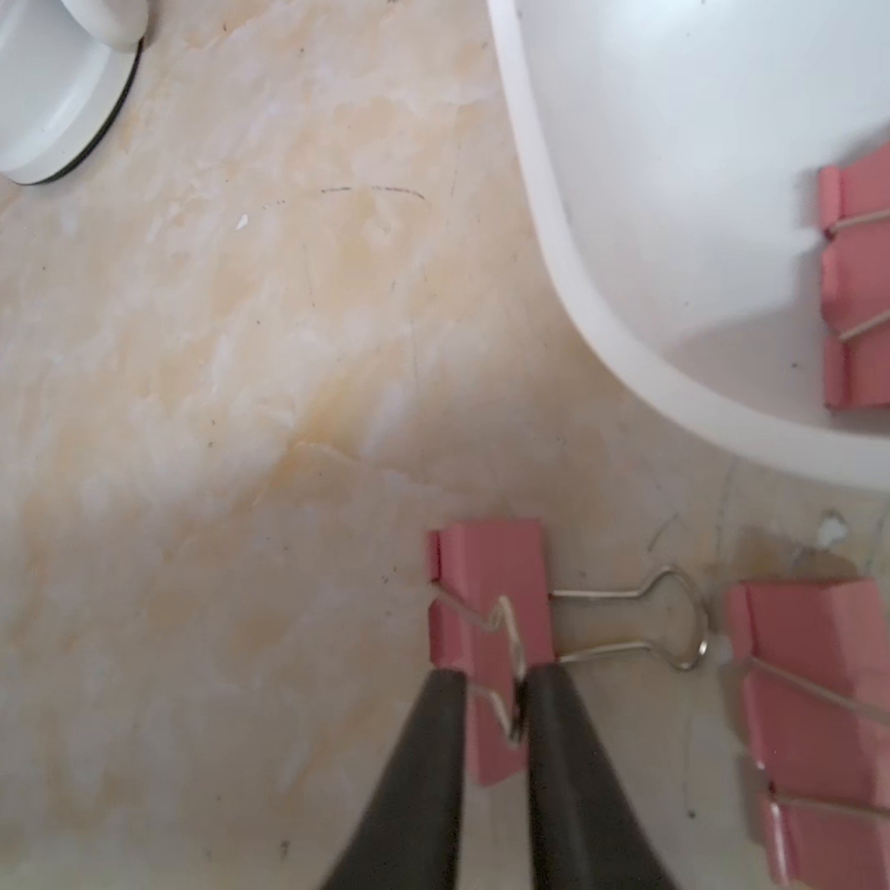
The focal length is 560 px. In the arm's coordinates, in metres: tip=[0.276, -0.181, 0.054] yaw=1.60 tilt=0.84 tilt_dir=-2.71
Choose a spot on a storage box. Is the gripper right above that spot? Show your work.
Storage box: pixel (546, 146)
Going straight down, the gripper lands at: (568, 657)
Error right in the picture ≈ 0.019 m (as if seen from straight overhead; perspective puts the point's pixel left of the landing spot)
Error up in the picture ≈ 0.083 m
Picture right, in the arm's axes = (cos(yaw), sin(yaw)) = (cos(1.60), sin(1.60)) = (-0.029, 1.000)
Picture up, in the arm's axes = (-sin(yaw), cos(yaw)) = (-1.000, -0.029)
Move = error right × picture right + error up × picture up = 0.019 × (-0.029, 1.000) + 0.083 × (-1.000, -0.029) = (-0.084, 0.017) m
Goal = tip + move = (0.276, -0.181) + (-0.084, 0.017) = (0.192, -0.164) m
Distance to move = √((-0.084)² + 0.017²) = 0.086 m
Lined up (within 0.02 m)? 0.086 ≥ 0.02, so no
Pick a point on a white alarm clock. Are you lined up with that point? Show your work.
White alarm clock: pixel (15, 50)
Going straight down, the gripper lands at: (568, 657)
Error right in the picture ≈ -0.229 m
Error up in the picture ≈ 0.226 m
Picture right, in the arm's axes = (cos(yaw), sin(yaw)) = (cos(1.60), sin(1.60)) = (-0.029, 1.000)
Picture up, in the arm's axes = (-sin(yaw), cos(yaw)) = (-1.000, -0.029)
Move = error right × picture right + error up × picture up = -0.229 × (-0.029, 1.000) + 0.226 × (-1.000, -0.029) = (-0.219, -0.236) m
Goal = tip + move = (0.276, -0.181) + (-0.219, -0.236) = (0.057, -0.417) m
Distance to move = √((-0.219)² + (-0.236)²) = 0.322 m
Lined up (within 0.02 m)? 0.322 ≥ 0.02, so no
